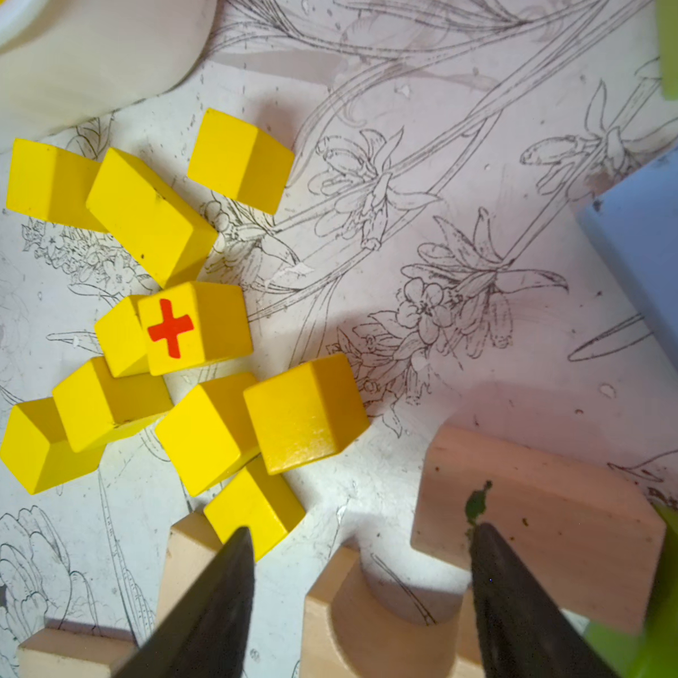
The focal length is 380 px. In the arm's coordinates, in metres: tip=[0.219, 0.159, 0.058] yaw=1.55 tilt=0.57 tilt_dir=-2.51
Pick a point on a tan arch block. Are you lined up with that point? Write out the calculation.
Tan arch block: pixel (381, 611)
Going straight down, the gripper lands at: (413, 475)
Error right in the image ≈ -0.011 m
Error up in the image ≈ -0.050 m
Image right, in the arm's axes = (cos(yaw), sin(yaw)) = (cos(1.55), sin(1.55)) = (0.021, 1.000)
Image up, in the arm's axes = (-sin(yaw), cos(yaw)) = (-1.000, 0.021)
Move = error right × image right + error up × image up = -0.011 × (0.021, 1.000) + (-0.050) × (-1.000, 0.021) = (0.050, -0.012) m
Goal = tip + move = (0.219, 0.159) + (0.050, -0.012) = (0.269, 0.147) m
Distance to move = √(0.050² + (-0.012)²) = 0.051 m
Lined up (within 0.02 m)? 0.051 ≥ 0.02, so no
